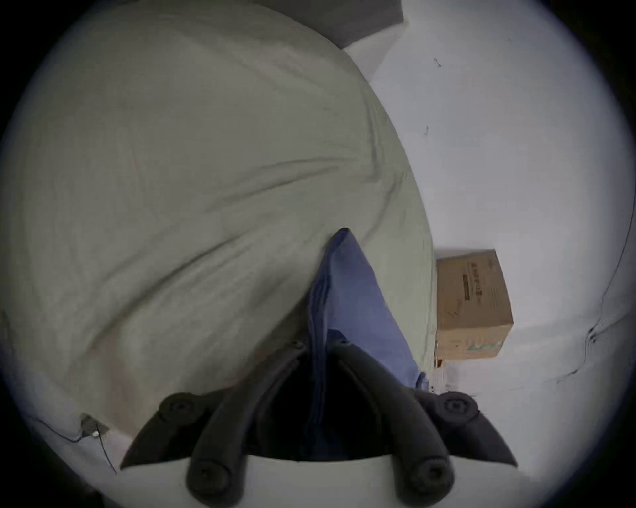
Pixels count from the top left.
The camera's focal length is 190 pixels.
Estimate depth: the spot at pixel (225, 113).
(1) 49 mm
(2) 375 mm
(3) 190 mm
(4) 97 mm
4
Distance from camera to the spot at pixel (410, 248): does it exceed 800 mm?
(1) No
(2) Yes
1
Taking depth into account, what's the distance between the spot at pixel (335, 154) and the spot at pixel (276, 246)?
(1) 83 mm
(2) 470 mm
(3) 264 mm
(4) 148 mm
4
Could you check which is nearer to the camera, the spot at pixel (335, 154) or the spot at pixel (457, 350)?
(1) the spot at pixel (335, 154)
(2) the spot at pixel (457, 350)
1
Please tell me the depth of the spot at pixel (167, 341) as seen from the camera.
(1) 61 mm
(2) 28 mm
1
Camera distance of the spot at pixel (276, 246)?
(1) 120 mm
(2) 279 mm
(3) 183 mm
1
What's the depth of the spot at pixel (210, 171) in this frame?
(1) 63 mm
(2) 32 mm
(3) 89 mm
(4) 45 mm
3
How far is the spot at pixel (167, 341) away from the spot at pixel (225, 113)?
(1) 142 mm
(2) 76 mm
1
